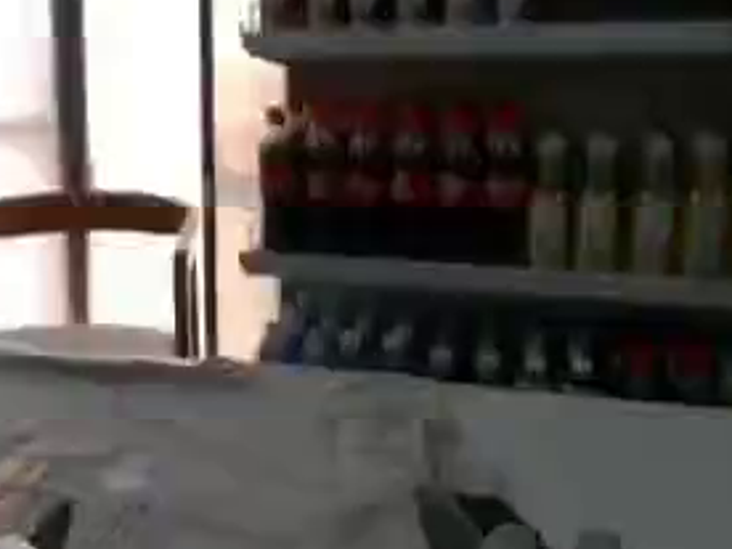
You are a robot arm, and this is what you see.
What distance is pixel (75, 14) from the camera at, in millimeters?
About 2130 mm.

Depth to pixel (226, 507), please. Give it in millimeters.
About 492 mm.

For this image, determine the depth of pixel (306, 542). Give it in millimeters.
About 460 mm.

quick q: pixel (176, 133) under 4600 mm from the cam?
Yes.

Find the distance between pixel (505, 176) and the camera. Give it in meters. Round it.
About 1.41 m.

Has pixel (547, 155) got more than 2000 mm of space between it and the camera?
No.

